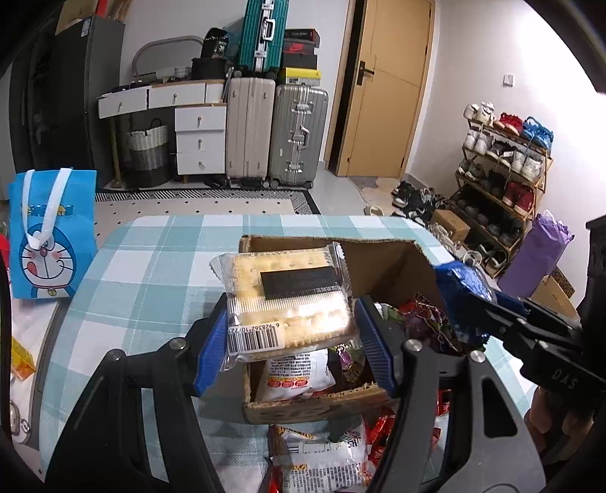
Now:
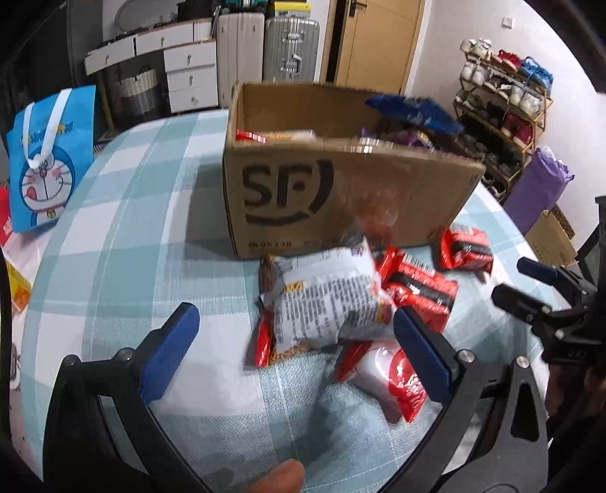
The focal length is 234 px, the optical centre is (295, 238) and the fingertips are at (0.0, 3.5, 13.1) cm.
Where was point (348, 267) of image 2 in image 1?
[344, 458]
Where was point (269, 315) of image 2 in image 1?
[277, 473]
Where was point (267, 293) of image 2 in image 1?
[276, 456]
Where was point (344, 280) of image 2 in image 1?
[340, 467]
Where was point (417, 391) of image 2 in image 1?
out of view
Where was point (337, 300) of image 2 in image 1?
[333, 480]
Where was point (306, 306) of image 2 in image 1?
[308, 480]
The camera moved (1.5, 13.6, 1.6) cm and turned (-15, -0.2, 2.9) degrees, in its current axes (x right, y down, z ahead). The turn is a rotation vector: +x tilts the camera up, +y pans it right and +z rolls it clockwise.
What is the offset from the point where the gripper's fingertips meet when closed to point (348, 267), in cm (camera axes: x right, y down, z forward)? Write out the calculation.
Same point in image 1: (344, 458)
Lens distortion: too large to triangulate
Depth by eye ≈ 17.1 cm
Right of the camera = (x - centre x) · depth / focal length = (348 - 295) · 17.1 / 234 = 3.9 cm
Down from the camera = (y - centre y) · depth / focal length = (267 - 238) · 17.1 / 234 = 2.1 cm
Offset = (right, down, depth) - fingertips = (3.9, 2.1, 17.1) - (0.0, 3.5, 13.1) = (3.9, -1.4, 4.0) cm
Is that point where the fingertips would close? no
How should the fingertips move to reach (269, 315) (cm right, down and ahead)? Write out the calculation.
Same point in image 1: (277, 473)
Lens distortion: too large to triangulate
Depth by eye ≈ 19.3 cm
Right of the camera ≈ -2.3 cm
Down from the camera ≈ 6.6 cm
Offset = (right, down, depth) - fingertips = (-2.3, 6.6, 19.3) - (0.0, 3.5, 13.1) = (-2.3, 3.1, 6.2) cm
Is that point where the fingertips would close? no
